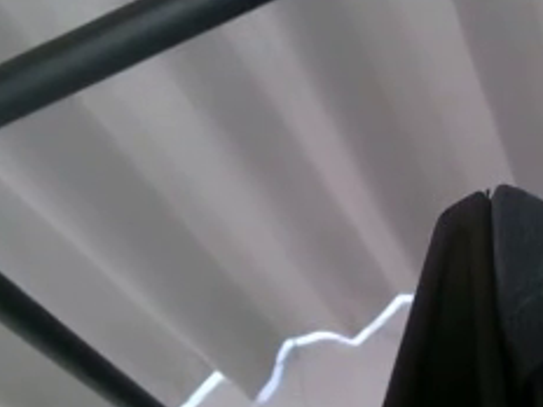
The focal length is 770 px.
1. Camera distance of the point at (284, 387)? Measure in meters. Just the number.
1.544
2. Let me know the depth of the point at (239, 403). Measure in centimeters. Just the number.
156.6
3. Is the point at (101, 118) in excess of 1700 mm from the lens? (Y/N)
N
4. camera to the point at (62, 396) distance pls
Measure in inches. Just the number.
60.3
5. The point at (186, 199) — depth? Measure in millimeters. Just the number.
1267
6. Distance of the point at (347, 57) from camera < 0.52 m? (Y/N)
N
